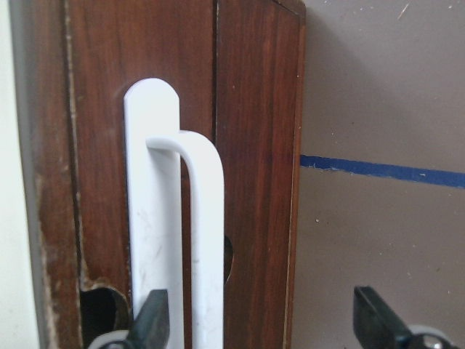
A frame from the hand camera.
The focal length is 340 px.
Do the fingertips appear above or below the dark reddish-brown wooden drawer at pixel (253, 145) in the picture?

Below.

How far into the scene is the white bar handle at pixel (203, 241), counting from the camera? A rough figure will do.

13 centimeters.

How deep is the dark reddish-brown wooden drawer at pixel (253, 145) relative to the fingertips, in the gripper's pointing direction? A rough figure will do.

6 centimeters.

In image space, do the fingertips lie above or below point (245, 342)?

Above.

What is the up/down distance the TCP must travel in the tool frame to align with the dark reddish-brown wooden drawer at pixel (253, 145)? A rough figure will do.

7 centimeters up.

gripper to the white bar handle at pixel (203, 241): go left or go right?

Left.

